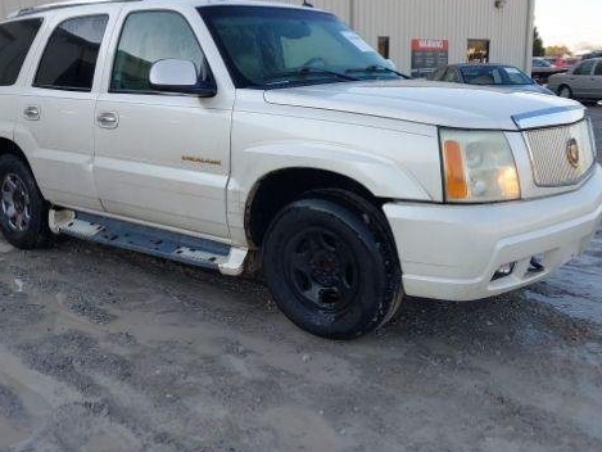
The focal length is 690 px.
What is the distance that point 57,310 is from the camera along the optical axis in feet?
14.4

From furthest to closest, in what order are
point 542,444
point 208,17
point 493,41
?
point 493,41 → point 208,17 → point 542,444

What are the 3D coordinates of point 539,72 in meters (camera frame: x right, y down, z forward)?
(12.05, -7.77, 35.11)

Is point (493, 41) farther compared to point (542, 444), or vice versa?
point (493, 41)

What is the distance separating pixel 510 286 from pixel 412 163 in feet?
2.63

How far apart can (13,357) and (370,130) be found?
2.27 metres

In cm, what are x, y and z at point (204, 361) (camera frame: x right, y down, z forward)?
(-51, 72, 366)

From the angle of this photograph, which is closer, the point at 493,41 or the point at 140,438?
the point at 140,438

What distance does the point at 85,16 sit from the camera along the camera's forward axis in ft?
16.0

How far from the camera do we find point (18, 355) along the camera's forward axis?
3.72 metres

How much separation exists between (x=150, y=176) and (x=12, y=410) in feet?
5.57

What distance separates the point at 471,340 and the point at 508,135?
1200 mm

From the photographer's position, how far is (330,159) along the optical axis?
3503 mm

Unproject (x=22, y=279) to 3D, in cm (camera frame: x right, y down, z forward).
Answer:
(-205, 39, 495)

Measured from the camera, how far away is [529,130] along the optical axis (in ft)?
11.5

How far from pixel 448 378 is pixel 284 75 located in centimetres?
198

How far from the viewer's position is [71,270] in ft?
16.9

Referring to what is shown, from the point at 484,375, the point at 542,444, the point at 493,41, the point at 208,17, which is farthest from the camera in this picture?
the point at 493,41

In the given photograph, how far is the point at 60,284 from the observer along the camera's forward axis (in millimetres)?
4849

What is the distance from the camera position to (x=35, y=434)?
2949 mm

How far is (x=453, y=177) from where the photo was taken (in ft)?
10.7

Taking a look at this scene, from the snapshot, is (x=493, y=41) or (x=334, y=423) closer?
(x=334, y=423)

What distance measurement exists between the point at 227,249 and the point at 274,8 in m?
1.73
